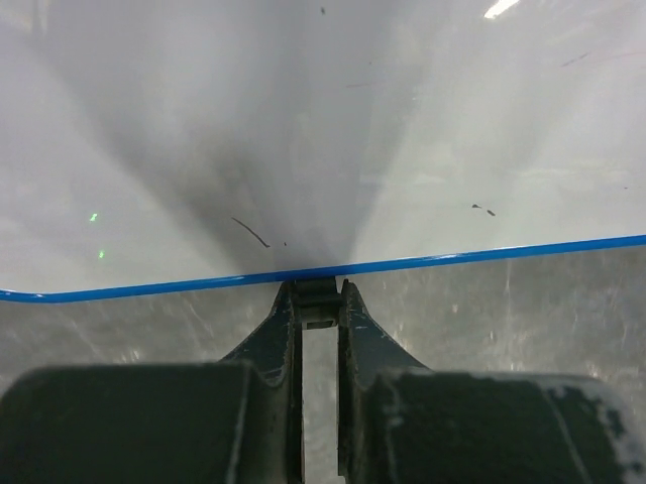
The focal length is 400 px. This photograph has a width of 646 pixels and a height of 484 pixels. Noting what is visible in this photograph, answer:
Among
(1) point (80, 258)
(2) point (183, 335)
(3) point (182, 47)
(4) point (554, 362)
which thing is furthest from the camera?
(4) point (554, 362)

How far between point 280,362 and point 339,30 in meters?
0.092

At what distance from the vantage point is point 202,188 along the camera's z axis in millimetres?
131

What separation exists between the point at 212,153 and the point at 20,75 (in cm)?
5.6

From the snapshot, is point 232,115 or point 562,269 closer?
point 232,115

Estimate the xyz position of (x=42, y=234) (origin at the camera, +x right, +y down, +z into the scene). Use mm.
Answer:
(-99, -3, 136)

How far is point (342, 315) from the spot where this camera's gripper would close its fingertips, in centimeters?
2.2

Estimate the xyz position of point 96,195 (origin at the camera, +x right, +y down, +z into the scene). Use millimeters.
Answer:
(-77, -16, 130)

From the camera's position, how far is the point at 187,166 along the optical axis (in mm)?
127

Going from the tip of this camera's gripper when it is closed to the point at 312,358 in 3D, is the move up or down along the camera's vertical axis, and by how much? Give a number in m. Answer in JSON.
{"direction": "down", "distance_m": 0.031}

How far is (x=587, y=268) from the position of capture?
16.4 centimetres

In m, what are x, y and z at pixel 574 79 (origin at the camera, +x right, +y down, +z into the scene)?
(0.078, -0.052, 0.125)

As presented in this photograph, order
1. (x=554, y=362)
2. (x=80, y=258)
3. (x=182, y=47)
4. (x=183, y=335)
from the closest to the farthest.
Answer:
(x=182, y=47) → (x=80, y=258) → (x=183, y=335) → (x=554, y=362)

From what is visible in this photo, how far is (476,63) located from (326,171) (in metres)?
0.057

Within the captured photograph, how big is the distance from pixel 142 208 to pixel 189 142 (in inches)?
1.14

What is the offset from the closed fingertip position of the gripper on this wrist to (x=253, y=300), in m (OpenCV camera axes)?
(-0.027, 0.004, 0.008)

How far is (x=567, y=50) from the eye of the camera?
0.397 ft

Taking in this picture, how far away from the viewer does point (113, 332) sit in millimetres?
158

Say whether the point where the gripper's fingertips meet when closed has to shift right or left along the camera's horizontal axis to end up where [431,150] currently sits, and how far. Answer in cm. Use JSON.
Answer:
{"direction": "right", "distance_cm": 3.6}

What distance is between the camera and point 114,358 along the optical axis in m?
0.164

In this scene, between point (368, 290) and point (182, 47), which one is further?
point (368, 290)

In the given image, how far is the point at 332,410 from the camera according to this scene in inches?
7.49

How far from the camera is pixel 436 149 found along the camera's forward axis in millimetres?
129

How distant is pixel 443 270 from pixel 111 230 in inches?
4.89

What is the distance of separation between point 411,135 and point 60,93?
0.106m

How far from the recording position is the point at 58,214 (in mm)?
133

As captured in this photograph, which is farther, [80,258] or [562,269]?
[562,269]
